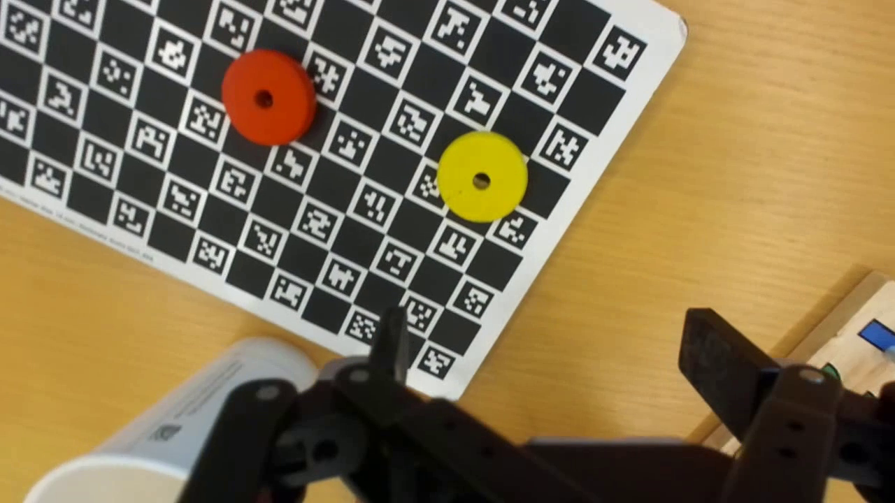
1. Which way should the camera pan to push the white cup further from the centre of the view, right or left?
right
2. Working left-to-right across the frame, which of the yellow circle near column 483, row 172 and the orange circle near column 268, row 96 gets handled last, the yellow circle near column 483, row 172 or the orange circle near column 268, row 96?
the yellow circle
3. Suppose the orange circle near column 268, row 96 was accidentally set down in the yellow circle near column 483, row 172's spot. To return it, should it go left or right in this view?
left
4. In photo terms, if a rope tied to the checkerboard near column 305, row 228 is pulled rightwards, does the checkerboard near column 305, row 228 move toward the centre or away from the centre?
toward the centre
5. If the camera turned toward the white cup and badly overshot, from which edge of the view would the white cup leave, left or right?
right
